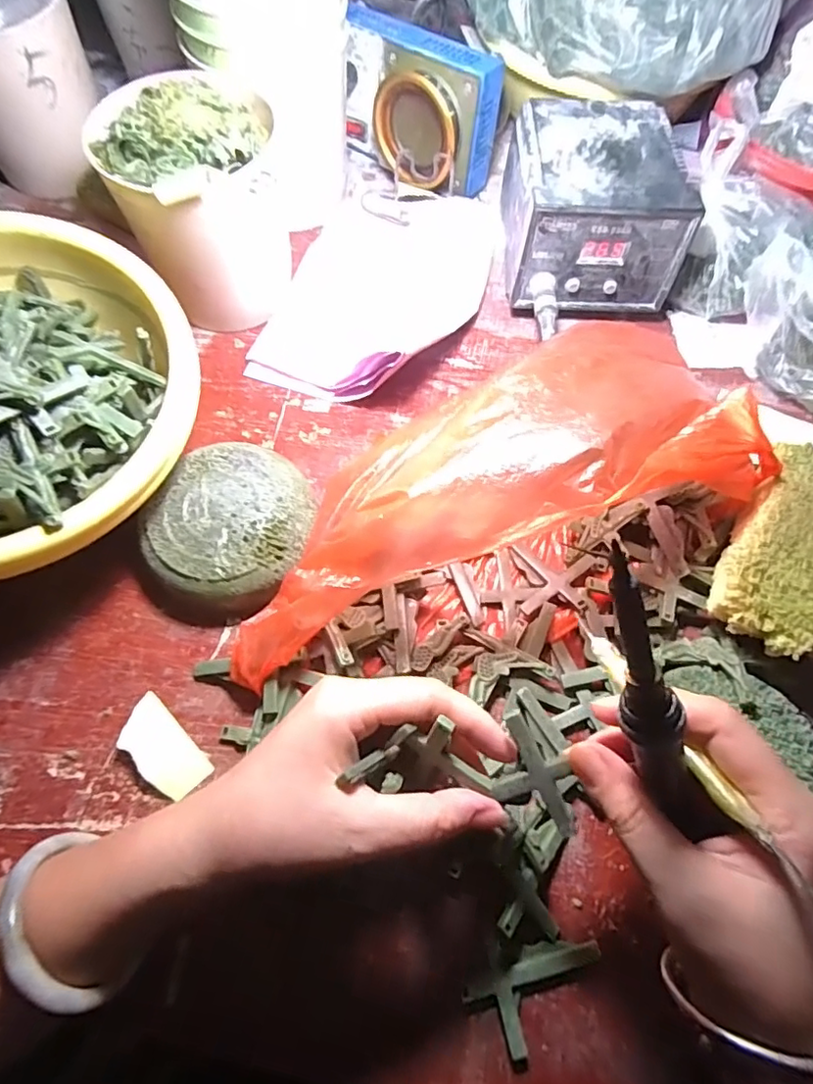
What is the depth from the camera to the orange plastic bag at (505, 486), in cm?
31.9
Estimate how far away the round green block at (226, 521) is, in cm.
34.9
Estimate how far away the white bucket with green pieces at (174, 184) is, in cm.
39.1
